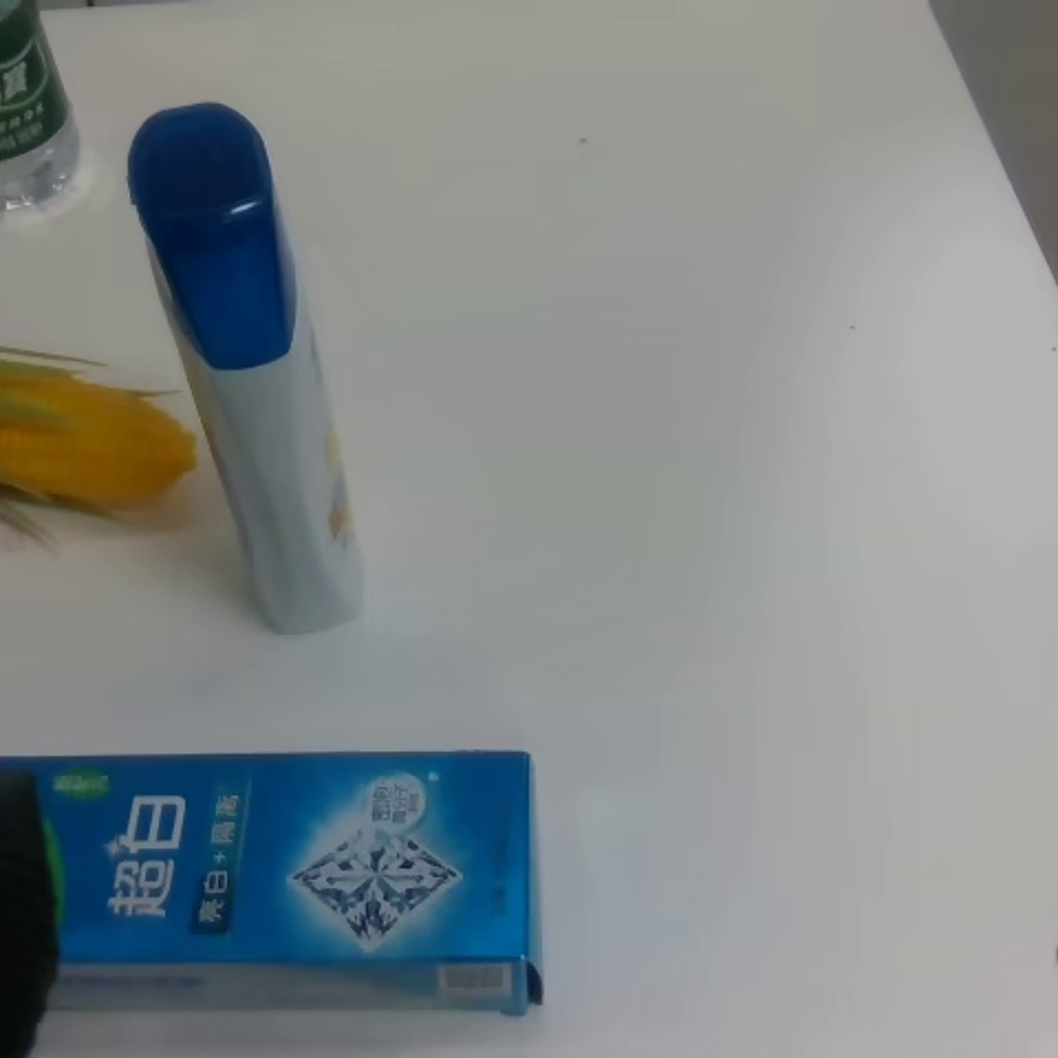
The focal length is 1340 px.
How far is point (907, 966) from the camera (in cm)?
37.7
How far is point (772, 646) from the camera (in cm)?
43.7
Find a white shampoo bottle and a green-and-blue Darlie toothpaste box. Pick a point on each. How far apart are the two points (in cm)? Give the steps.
White shampoo bottle: pixel (263, 422), depth ≈ 34.2 cm
Green-and-blue Darlie toothpaste box: pixel (272, 873), depth ≈ 34.6 cm
Offset in the image plane ≈ 11.6 cm
Depth offset = 34.6 − 34.2 = 0.4 cm
Straight-line distance = √(offset in the image plane² + depth offset²) = √(11.6² + 0.4²) = 11.6 cm
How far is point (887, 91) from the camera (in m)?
0.617
